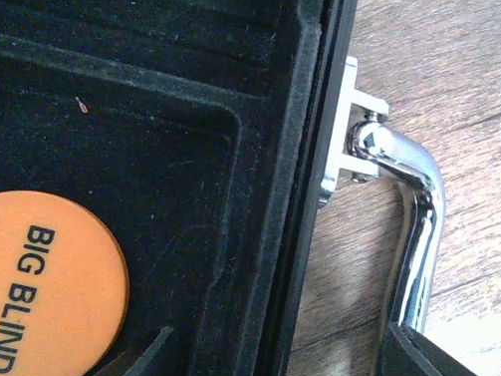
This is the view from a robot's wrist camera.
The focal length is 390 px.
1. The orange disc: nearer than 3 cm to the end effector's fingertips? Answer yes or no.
No.
